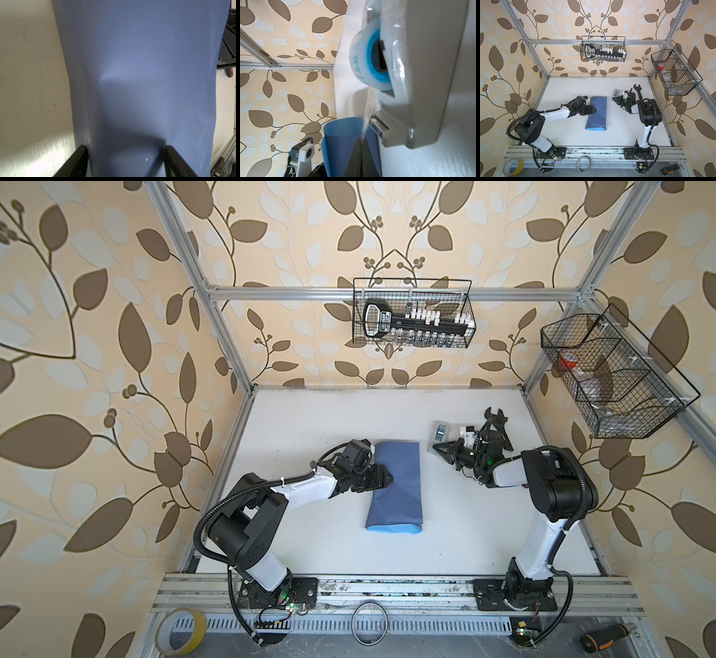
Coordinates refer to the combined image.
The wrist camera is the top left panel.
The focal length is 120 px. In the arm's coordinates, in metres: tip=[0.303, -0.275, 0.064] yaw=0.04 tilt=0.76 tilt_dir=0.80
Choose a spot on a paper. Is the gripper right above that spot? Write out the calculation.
Paper: pixel (140, 54)
Spot straight below the gripper: (98, 132)
Gap right in the picture ≈ -0.009 m, ignoring height (the point only appears right of the landing spot because of the viewpoint)
Gap up in the picture ≈ 0.067 m
Picture right, in the arm's axes = (cos(yaw), sin(yaw)) = (cos(0.04), sin(0.04)) = (0.999, 0.040)
Picture up, in the arm's axes = (-sin(yaw), cos(yaw)) = (-0.040, 0.999)
Move = gap right · picture right + gap up · picture up = -0.009 · (0.999, 0.040) + 0.067 · (-0.040, 0.999) = (-0.012, 0.067) m
New position = tip + move = (0.303, -0.275) + (-0.012, 0.067) = (0.291, -0.208) m
Length of the move = √((-0.012)² + 0.067²) = 0.068 m
Lined up (within 0.02 m)? 0.068 ≥ 0.02, so no
